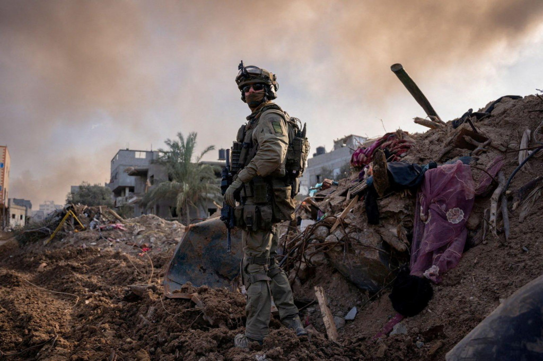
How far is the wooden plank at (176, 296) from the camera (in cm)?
379.3
